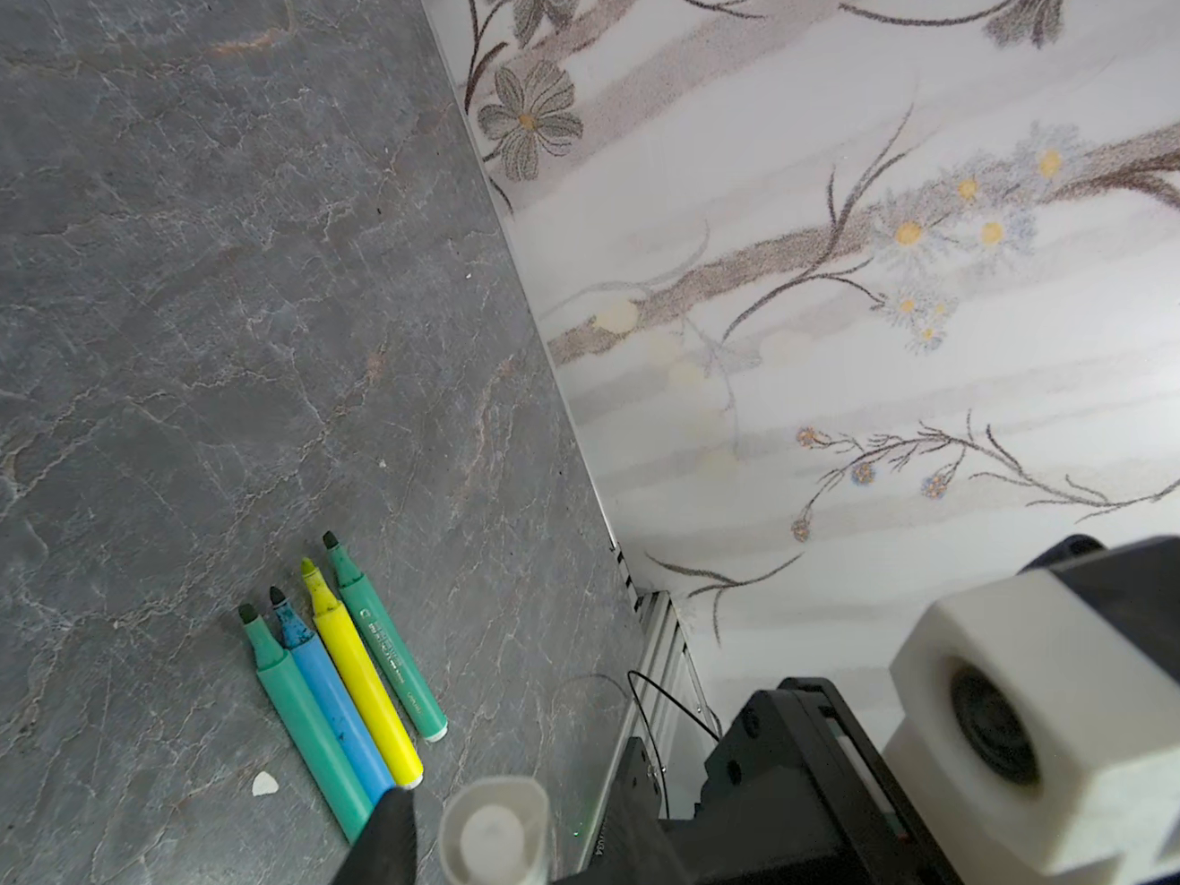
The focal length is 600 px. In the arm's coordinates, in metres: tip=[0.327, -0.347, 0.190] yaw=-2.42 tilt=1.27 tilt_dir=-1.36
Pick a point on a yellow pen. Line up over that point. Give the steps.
Yellow pen: at (338, 630)
Where the gripper would land: (0, 828)
Error right in the picture ~ 0.102 m
Error up in the picture ~ 0.075 m
Picture right, in the arm's axes = (cos(yaw), sin(yaw)) = (cos(-2.42), sin(-2.42)) = (-0.751, -0.661)
Picture up, in the arm's axes = (-sin(yaw), cos(yaw)) = (0.661, -0.751)
Move = error right * picture right + error up * picture up = 0.102 * (-0.751, -0.661) + 0.075 * (0.661, -0.751) = (-0.027, -0.124) m
New position = tip + move = (0.327, -0.347) + (-0.027, -0.124) = (0.300, -0.471) m
Distance to move = sqrt((-0.027)**2 + (-0.124)**2) = 0.127 m
Lined up before moving (within 0.02 m)? 0.127 >= 0.02, so no
